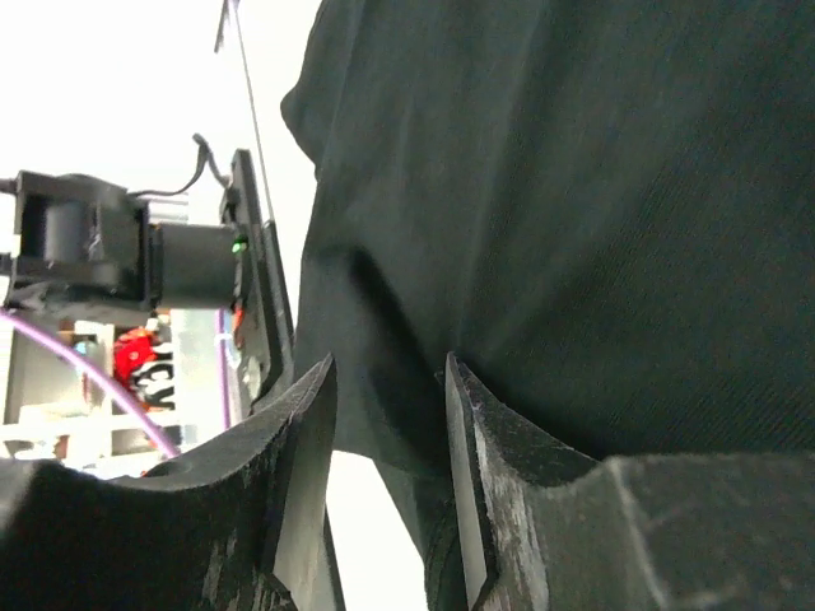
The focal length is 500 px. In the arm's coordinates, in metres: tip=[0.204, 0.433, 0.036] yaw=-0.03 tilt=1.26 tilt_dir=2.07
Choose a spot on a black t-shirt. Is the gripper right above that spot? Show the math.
Black t-shirt: at (564, 185)
Where the gripper would land: (433, 372)
Offset right in the image ≈ 0.058 m
Offset up in the image ≈ 0.043 m
Image right, in the arm's axes = (cos(yaw), sin(yaw)) = (cos(-0.03), sin(-0.03)) = (1.000, -0.030)
Image up, in the arm's axes = (-sin(yaw), cos(yaw)) = (0.030, 1.000)
Move = offset right × image right + offset up × image up = 0.058 × (1.000, -0.030) + 0.043 × (0.030, 1.000) = (0.059, 0.041) m
Goal = tip + move = (0.204, 0.433) + (0.059, 0.041) = (0.263, 0.474) m
Length of the move = √(0.059² + 0.041²) = 0.072 m
Lined up (within 0.02 m)? 0.072 ≥ 0.02, so no
